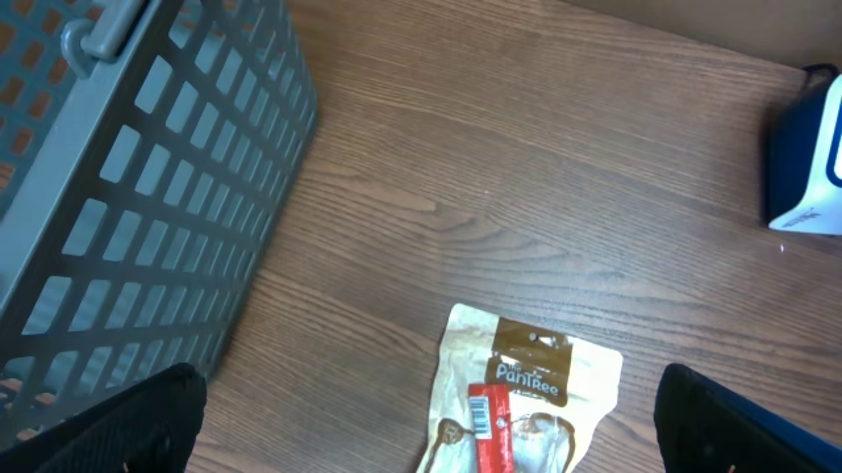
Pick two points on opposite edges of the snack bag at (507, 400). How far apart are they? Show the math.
Actual size ≈ 14.5 cm
Opposite edges: (433, 387), (601, 418)
Size in pixels = √((601 - 433)² + (418 - 387)²) = 171 px
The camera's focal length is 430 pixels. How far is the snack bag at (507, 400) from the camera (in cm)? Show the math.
Depth = focal length · actual size / size in pixels = 430 · 14.5 / 171 = 36.5 cm
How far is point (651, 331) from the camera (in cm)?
38.3
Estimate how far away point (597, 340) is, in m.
0.384
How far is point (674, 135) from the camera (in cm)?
41.4
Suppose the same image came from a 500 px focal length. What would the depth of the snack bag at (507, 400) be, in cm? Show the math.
Depth = focal length · actual size / size in pixels = 500 · 14.5 / 171 = 42.4 cm
